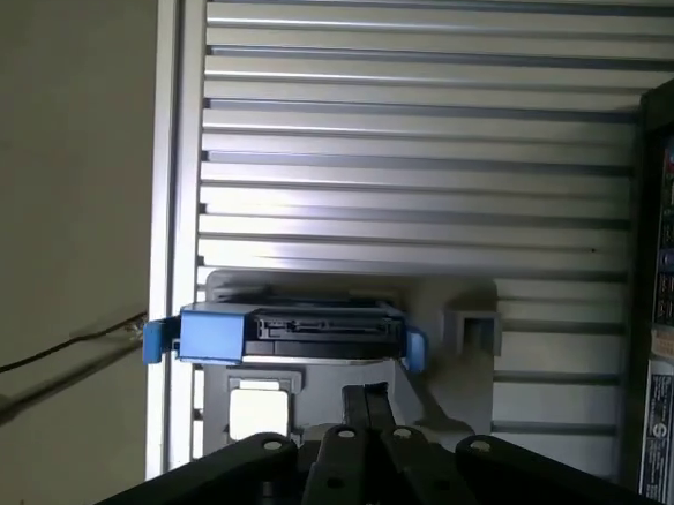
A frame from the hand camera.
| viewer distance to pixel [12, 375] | 112.3 cm |
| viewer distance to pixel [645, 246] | 34.9 cm |
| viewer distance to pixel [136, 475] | 109.5 cm |
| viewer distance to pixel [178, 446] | 34.6 cm |
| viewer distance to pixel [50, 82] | 116.2 cm |
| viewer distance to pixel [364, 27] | 35.2 cm |
